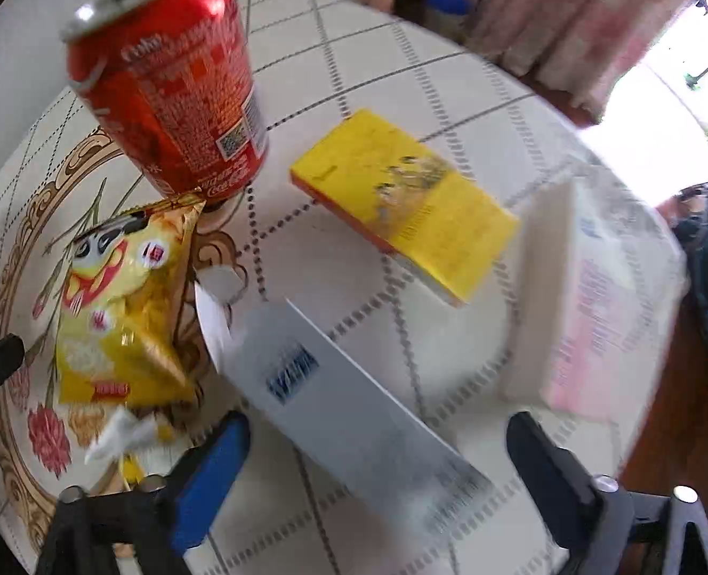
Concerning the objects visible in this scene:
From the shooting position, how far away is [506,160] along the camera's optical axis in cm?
16.7

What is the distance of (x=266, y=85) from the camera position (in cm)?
17.3

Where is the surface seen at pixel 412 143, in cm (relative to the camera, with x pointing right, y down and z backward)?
(2.7, -7.1, -14.9)

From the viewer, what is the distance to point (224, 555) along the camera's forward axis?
11.1 cm

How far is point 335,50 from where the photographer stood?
7.24 inches

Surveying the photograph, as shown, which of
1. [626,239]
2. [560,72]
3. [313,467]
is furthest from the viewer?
[560,72]

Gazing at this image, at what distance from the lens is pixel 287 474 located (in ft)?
0.41

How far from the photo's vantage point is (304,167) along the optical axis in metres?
0.14

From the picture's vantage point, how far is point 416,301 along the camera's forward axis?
0.14 metres

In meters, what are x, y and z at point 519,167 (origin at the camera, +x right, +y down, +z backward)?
(0.094, -0.073, -0.166)

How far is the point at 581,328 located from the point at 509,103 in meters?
0.15

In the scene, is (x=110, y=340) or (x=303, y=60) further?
(x=303, y=60)

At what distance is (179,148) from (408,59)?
165 mm

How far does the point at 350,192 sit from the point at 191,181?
0.07 metres

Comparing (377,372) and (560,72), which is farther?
(560,72)

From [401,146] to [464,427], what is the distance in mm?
135

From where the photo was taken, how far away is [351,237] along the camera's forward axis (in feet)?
0.49

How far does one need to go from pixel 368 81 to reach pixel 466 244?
12.5 cm

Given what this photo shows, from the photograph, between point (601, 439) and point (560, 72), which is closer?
point (601, 439)

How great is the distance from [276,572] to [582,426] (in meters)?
0.18

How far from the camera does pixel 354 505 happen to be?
0.12m

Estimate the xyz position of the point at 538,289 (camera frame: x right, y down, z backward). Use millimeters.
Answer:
(92, -1, -147)

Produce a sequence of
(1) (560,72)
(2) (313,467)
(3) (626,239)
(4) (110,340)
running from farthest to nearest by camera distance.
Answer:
(1) (560,72) → (3) (626,239) → (2) (313,467) → (4) (110,340)
